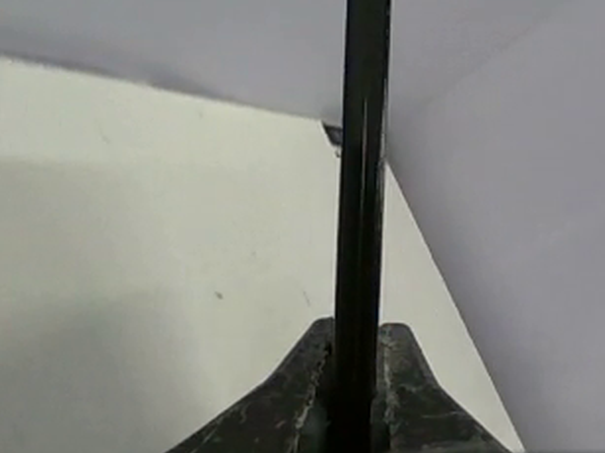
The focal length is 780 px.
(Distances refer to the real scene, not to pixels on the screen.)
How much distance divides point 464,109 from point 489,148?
66mm

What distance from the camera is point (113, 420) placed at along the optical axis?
0.549m

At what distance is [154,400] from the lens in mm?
580

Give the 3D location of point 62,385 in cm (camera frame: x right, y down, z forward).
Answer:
(-16.0, 10.7, 53.6)

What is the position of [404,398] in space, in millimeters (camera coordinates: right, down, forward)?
(13, 23, 100)

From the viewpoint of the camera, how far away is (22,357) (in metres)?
0.526

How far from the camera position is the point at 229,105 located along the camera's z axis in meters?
0.845

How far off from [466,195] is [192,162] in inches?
16.12

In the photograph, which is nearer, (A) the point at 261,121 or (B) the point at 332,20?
(B) the point at 332,20

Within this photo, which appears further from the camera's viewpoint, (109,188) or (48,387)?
(109,188)

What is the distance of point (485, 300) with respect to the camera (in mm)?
986

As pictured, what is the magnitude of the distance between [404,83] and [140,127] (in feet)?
1.238

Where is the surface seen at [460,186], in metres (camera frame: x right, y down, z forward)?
(0.210, -0.054, 1.015)

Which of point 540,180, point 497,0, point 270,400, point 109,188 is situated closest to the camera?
point 270,400

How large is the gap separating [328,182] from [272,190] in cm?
10.9

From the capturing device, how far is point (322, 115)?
96.3 cm

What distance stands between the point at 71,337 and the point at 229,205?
24.0 centimetres

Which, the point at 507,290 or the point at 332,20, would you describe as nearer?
the point at 332,20

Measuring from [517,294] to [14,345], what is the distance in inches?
24.85

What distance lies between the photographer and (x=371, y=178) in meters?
0.105

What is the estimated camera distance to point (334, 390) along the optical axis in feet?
0.352

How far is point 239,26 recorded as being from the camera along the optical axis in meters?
0.738

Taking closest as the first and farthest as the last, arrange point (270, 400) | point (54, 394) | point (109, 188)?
point (270, 400), point (54, 394), point (109, 188)
